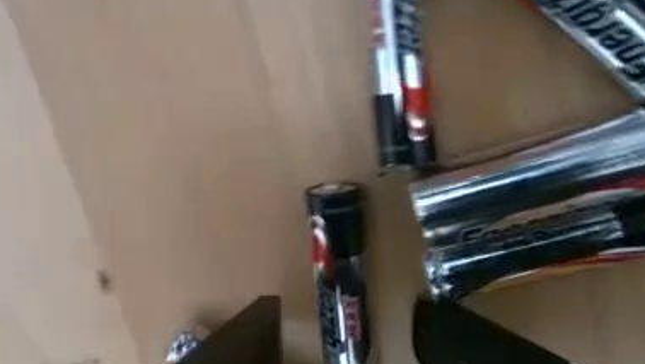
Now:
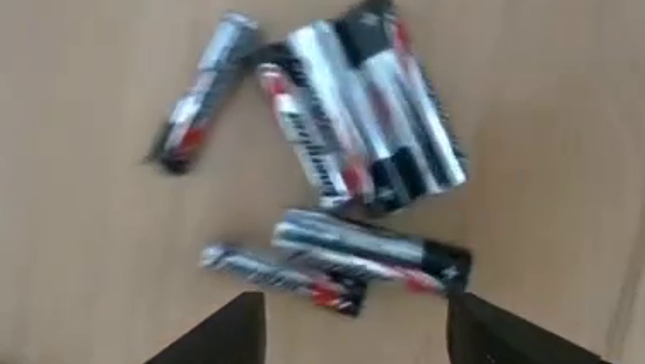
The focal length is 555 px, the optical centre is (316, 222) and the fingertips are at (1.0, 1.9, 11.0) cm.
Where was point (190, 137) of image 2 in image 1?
[421, 105]
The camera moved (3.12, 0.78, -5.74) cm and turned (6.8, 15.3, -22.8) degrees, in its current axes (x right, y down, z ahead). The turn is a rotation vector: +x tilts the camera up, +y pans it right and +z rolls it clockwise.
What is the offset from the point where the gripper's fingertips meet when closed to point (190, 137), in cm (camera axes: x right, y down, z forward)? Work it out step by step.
Match in image 1: (421, 105)
Lens distortion: small
Without the rotation = (421, 105) rotated by (-6.8, -15.3, 22.8) degrees = (298, 192)
Disparity in x = 298 − 190 = 108 px
Pixels from centre = 298 − 316 = -18 px
Depth = (focal length × move right − pixels from centre × move ahead) / disparity = (555 × 3.12 − (-18) × (-5.74)) / 108 = (1731.6 − 103.32) / 108 = 1628.28 / 108 = 15.1 cm
Right of the camera = (x − centre x) × depth / focal length = (190 − 316) × 15.1 / 555 = -3.4 cm
Down from the camera = (y − centre y) × depth / focal length = (137 − 222) × 15.1 / 555 = -2.3 cm
Offset = (right, down, depth) − fingertips = (-3.4, -2.3, 15.1) − (1.0, 1.9, 11.0) = (-4.4, -4.2, 4.1) cm
If I closed now, would that point be between the fingertips? no
